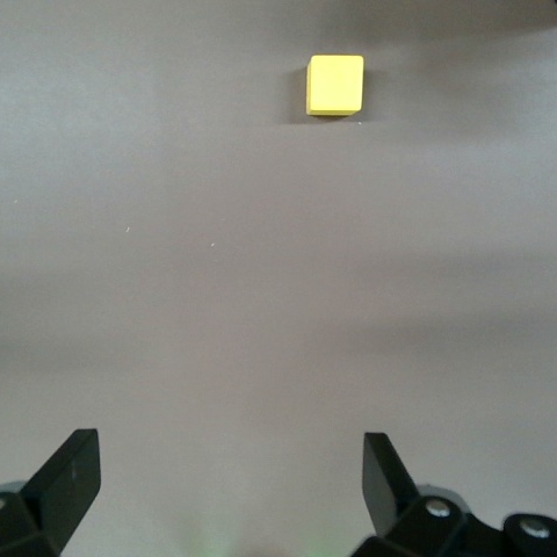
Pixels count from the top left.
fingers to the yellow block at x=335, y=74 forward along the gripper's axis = 11.2in
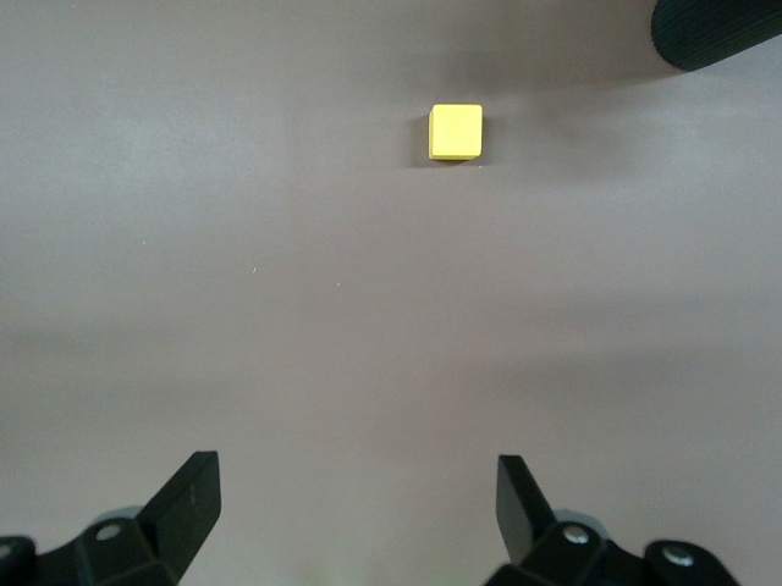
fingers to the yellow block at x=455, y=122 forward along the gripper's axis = 13.0in
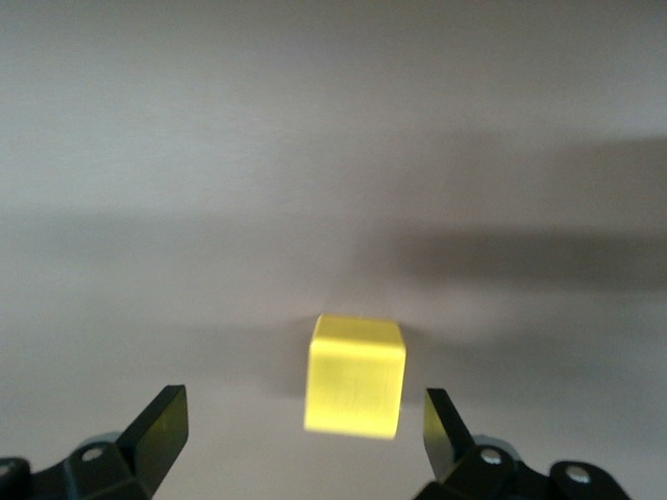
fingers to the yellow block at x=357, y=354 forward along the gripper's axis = 1.7in
